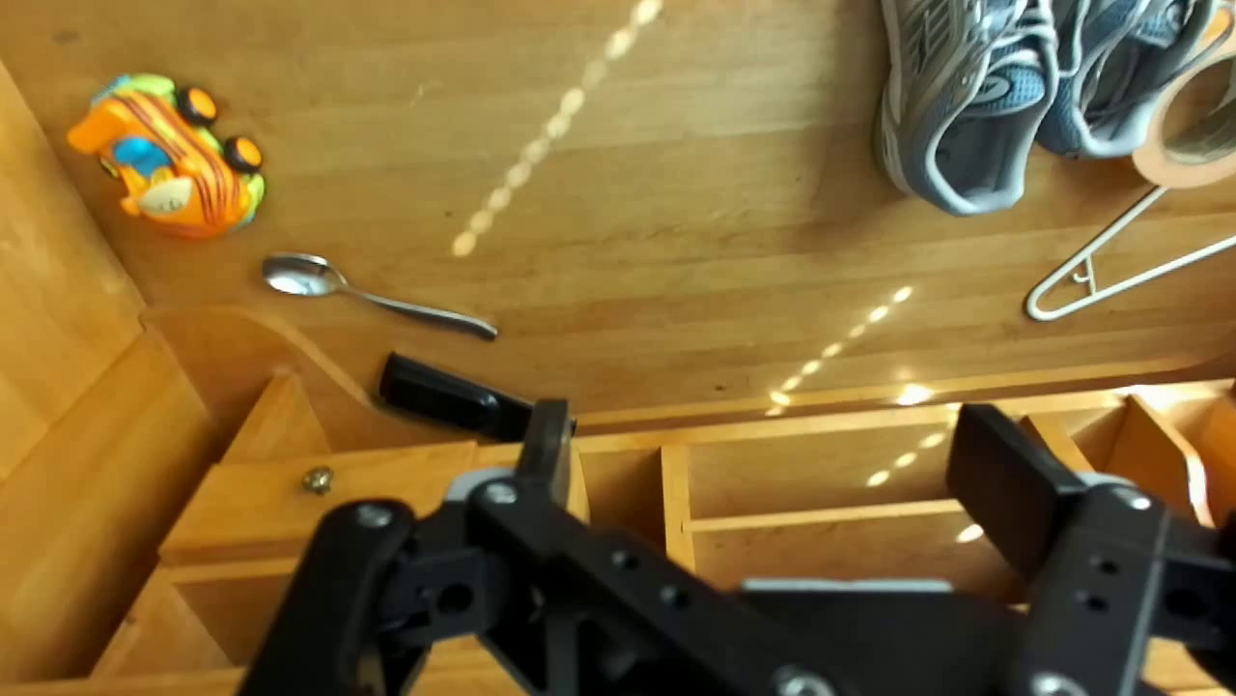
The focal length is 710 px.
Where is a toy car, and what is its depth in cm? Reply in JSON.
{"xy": [175, 159], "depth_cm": 51.6}
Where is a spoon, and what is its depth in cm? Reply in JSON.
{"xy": [386, 300], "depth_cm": 64.1}
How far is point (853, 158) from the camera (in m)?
0.57
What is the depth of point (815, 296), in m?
0.65
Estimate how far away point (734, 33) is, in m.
0.52
